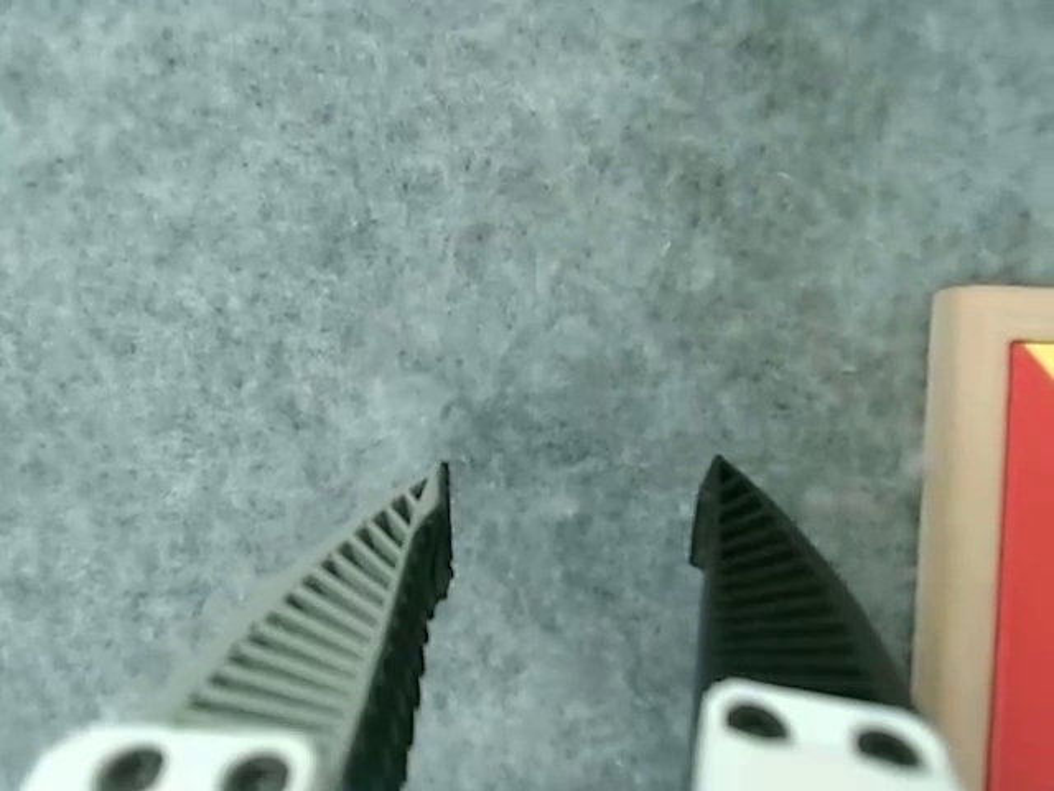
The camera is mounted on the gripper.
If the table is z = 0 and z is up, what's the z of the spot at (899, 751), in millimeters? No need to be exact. 73 mm
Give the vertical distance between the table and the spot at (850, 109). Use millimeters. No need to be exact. 0 mm
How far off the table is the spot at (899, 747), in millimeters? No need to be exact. 73 mm
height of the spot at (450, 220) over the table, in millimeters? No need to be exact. 0 mm
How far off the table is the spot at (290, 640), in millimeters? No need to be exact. 53 mm
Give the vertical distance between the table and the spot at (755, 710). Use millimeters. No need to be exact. 69 mm
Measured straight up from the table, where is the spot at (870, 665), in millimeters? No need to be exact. 63 mm
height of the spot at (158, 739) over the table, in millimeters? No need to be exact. 70 mm
